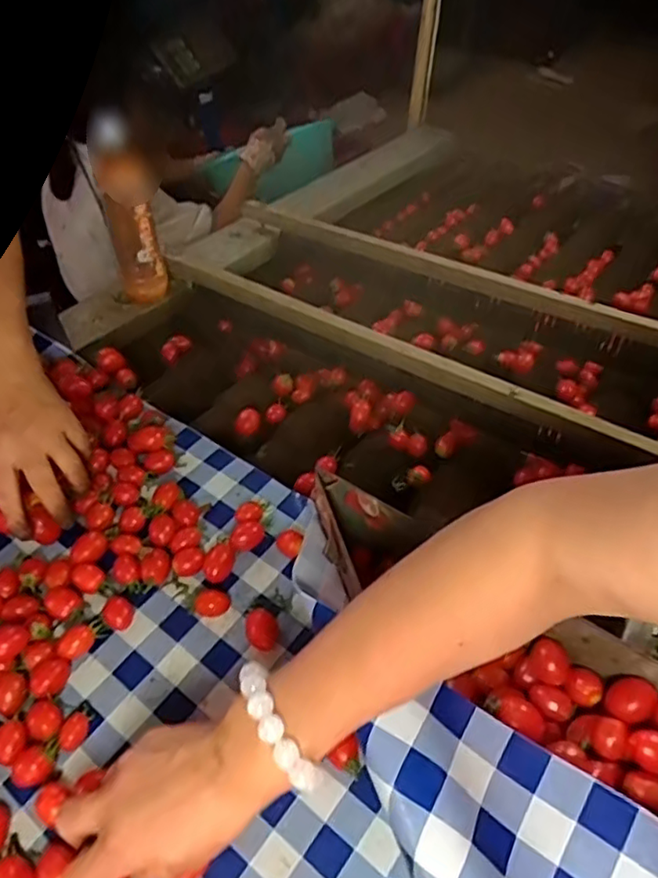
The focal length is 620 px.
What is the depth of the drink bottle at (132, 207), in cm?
77.5
